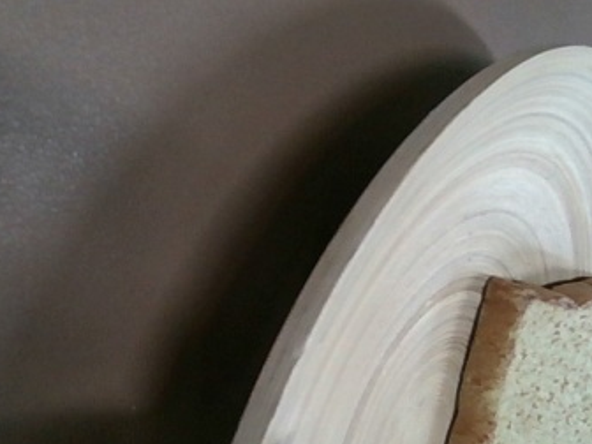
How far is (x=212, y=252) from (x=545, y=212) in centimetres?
16.2

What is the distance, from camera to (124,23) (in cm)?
13.8

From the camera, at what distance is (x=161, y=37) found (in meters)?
0.15

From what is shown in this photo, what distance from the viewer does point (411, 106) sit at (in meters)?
0.23

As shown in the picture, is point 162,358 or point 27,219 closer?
point 27,219

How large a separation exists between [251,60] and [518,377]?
17.6cm

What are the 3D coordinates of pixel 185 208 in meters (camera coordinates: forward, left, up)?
(0.161, 0.026, 0.003)

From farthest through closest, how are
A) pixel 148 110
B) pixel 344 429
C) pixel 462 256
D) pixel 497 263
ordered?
pixel 497 263 > pixel 462 256 > pixel 344 429 > pixel 148 110

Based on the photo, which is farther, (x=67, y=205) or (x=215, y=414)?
(x=215, y=414)

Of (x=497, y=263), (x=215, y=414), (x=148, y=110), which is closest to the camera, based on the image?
(x=148, y=110)

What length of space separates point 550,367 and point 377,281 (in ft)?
0.45

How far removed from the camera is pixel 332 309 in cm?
14.2

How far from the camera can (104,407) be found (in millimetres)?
154

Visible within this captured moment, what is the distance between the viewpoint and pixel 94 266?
14.4cm

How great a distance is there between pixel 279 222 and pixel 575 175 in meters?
0.15

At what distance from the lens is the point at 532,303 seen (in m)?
0.26

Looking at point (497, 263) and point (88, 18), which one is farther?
point (497, 263)

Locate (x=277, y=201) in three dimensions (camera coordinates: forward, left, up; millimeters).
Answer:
(186, 5, 5)

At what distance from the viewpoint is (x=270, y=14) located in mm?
169

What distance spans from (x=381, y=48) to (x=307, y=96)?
0.119ft

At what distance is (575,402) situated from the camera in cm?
30.4

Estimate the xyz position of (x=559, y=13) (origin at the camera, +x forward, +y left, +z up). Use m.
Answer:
(0.309, -0.117, 0.092)
